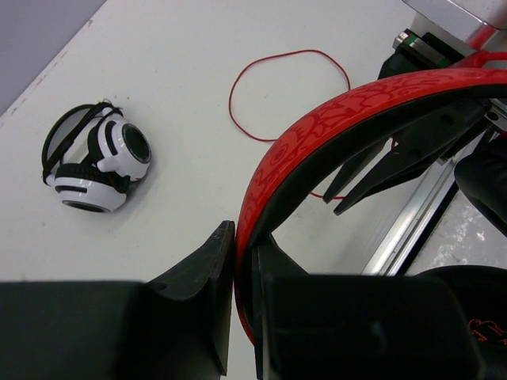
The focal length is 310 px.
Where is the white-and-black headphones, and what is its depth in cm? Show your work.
Pixel: (96, 185)
Opposite edges: (58, 191), (131, 124)
Size in pixels = √((131 - 58)² + (191 - 124)²) = 99 px
Physical size ≈ 13.9 cm
Distance from the camera = focal length × physical size / size in pixels = 310 × 13.9 / 99 = 43.5 cm
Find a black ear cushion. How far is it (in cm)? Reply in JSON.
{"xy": [93, 150], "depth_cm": 42.2}
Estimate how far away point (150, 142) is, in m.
0.522
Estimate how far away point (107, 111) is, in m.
0.482
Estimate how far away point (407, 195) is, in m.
0.433
